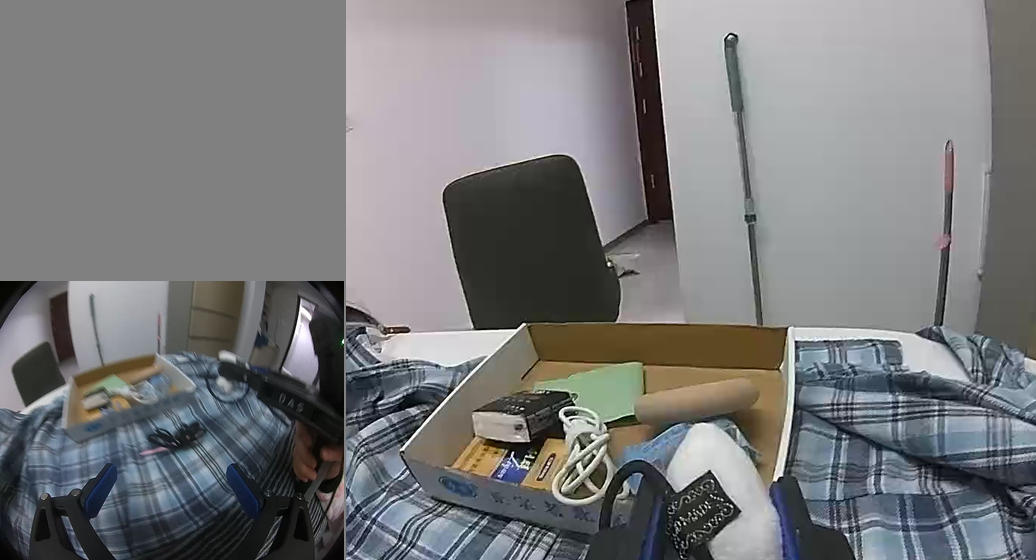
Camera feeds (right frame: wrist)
Looking at this photo, what's the depth of the dark chair seen at (533, 243) in metres?
1.09 m
Looking at this photo, what's the depth of the plaid cloth seen at (980, 509) in metres?
0.20 m
Looking at this photo, what's the depth of the cardboard box seen at (594, 410) in metres?
0.33 m
Looking at this photo, what's the depth of the mop seen at (745, 167) in metres?
1.34 m
Looking at this photo, what's the depth of the wooden handle seen at (699, 399) in metres?
0.27 m
Looking at this photo, what's the depth of pixel (494, 14) in metres?
2.25 m
So which is further, pixel (419, 280) or pixel (486, 126)?
pixel (486, 126)
How long would a straight line from the dark chair seen at (533, 243) to the mop seen at (745, 167) be in metres?
0.63 m
